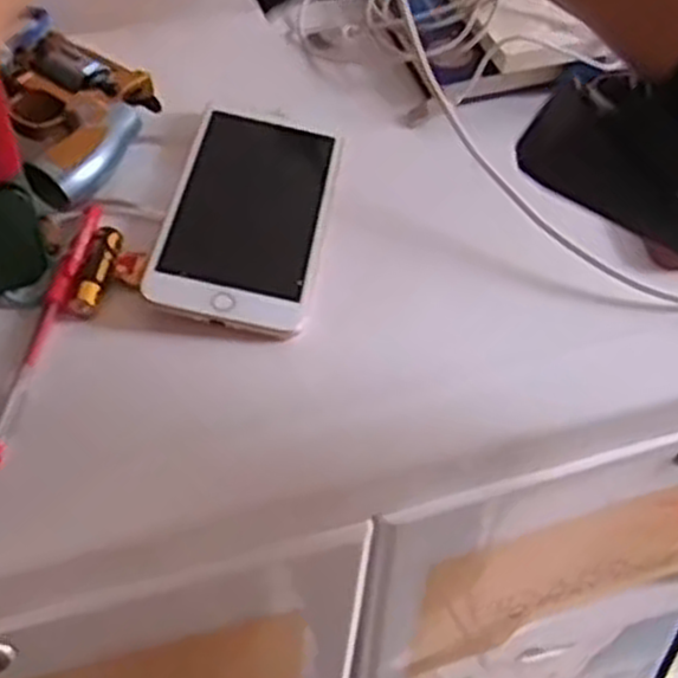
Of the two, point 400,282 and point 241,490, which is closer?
point 241,490

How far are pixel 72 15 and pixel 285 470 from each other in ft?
1.13

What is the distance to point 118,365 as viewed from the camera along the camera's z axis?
1.347ft

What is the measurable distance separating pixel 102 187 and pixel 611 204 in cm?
27.6

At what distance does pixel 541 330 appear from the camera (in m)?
0.45

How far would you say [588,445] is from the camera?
0.42 m

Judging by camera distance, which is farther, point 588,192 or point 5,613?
point 5,613

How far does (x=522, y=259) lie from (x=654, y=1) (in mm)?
214

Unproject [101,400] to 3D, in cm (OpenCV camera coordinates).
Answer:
(-10.1, 2.6, 40.2)

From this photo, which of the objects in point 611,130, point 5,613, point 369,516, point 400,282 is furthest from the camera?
point 400,282

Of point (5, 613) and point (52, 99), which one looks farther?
point (52, 99)

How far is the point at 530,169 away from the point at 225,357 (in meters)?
0.17

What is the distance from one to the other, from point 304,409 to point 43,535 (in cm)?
11.9

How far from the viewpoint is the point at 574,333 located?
1.453ft

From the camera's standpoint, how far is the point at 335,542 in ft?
1.33

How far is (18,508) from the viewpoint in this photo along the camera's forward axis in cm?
37.7

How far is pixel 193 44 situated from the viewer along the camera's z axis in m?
0.58

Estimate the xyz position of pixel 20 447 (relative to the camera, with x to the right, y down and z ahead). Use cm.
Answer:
(-13.0, 4.4, 38.8)

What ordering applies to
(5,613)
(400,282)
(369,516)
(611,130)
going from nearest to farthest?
(611,130) < (5,613) < (369,516) < (400,282)

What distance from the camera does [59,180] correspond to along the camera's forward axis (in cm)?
45.1

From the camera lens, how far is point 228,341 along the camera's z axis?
1.395 ft

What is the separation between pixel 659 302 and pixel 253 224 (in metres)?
0.20

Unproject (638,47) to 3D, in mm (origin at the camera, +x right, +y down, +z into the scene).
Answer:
(90, -88, 280)
